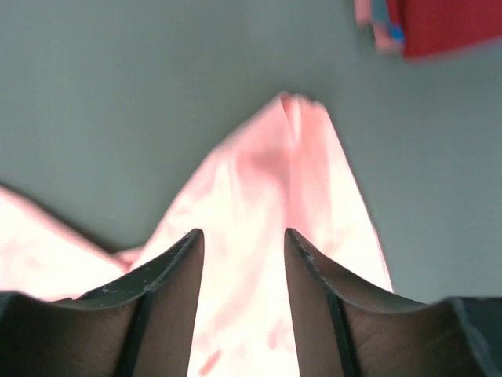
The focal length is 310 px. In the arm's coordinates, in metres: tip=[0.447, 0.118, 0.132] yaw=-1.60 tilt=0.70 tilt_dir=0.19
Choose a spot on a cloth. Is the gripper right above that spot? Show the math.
Cloth: at (279, 174)
Going straight down, the gripper lands at: (266, 194)
Gap right in the image ≈ 0.010 m
Gap up in the image ≈ 0.015 m
Image right, in the arm's axes = (cos(yaw), sin(yaw)) = (cos(-1.60), sin(-1.60)) = (-0.029, -1.000)
Image up, in the arm's axes = (-sin(yaw), cos(yaw)) = (1.000, -0.029)
Move = gap right * image right + gap up * image up = 0.010 * (-0.029, -1.000) + 0.015 * (1.000, -0.029) = (0.015, -0.010) m
New position = tip + move = (0.447, 0.118) + (0.015, -0.010) = (0.462, 0.108) m
Length of the move = sqrt(0.015^2 + (-0.010)^2) = 0.018 m
Lined up (within 0.02 m)? 0.018 < 0.02, so yes
